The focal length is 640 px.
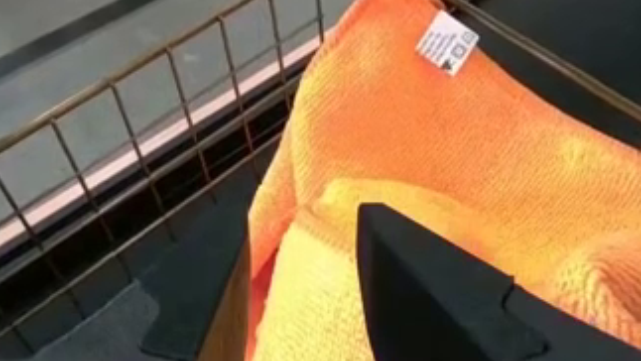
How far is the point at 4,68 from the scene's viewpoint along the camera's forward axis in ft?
4.946

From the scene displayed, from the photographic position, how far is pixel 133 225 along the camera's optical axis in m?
0.348

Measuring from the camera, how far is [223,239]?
0.294 feet

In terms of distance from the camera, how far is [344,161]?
273mm

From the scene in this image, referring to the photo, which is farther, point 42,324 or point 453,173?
point 42,324

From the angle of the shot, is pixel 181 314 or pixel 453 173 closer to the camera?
pixel 181 314

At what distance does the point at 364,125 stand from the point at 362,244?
0.570 ft

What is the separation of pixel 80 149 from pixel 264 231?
123.1 centimetres

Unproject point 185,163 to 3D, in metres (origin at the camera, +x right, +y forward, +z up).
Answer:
(-0.078, 0.363, 0.010)

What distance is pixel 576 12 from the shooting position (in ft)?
1.524

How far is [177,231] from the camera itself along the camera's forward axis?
0.354 metres

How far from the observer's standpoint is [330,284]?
7.26 inches

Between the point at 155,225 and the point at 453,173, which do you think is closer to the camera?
the point at 453,173

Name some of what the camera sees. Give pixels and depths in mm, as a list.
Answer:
- orange towel (499, 181): 277 mm

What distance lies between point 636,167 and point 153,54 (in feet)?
0.635

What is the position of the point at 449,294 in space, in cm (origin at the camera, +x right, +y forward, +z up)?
(1.4, 7.6, -1.3)

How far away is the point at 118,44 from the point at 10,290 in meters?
1.353

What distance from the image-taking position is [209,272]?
0.256ft
